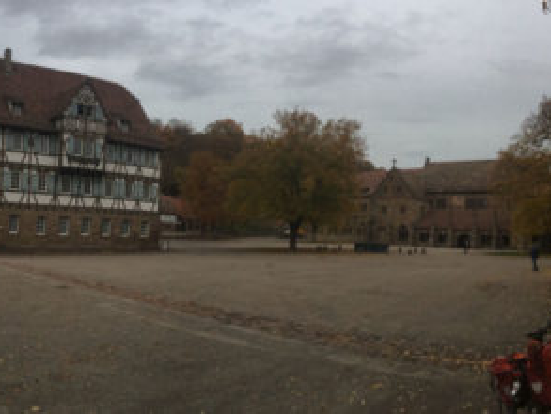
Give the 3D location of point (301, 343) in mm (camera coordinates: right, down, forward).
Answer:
(336, 2300, 13898)

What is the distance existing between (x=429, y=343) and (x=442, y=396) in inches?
158

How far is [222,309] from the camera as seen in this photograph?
714 inches

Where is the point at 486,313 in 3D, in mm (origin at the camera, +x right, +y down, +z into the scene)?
(4303, 2282, 18521)

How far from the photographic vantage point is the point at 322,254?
155 ft

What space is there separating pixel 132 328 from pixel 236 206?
3420 centimetres

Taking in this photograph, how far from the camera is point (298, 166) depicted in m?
47.8

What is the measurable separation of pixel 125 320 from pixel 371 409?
23.7ft

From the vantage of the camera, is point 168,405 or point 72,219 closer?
point 168,405

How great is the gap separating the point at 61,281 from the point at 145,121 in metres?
26.5

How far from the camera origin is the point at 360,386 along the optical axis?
1069 cm

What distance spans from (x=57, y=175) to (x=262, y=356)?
3185 centimetres

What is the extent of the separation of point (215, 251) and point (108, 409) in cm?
4031

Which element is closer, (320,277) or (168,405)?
(168,405)

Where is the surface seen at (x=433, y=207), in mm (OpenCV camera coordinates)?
(13945, 78, 79777)

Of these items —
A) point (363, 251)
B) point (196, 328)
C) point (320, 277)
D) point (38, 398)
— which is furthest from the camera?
point (363, 251)

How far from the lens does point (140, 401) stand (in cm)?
953

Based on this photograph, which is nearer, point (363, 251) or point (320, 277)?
point (320, 277)

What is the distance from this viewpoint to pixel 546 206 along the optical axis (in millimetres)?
43786

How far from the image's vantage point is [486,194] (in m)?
75.8

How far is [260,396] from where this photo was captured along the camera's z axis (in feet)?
32.9

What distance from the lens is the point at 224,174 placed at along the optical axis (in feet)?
161

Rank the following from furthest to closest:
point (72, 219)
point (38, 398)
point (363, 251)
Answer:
point (363, 251), point (72, 219), point (38, 398)
